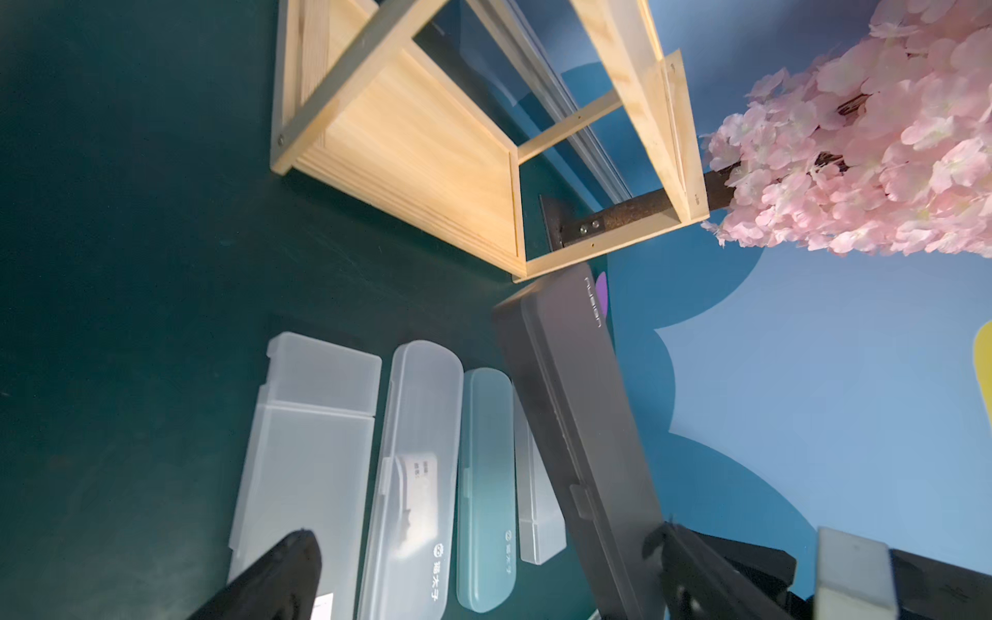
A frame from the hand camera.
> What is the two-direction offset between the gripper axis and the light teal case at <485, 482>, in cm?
0.4 centimetres left, 19.0 centimetres down.
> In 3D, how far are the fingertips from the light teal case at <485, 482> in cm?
26.0 centimetres.
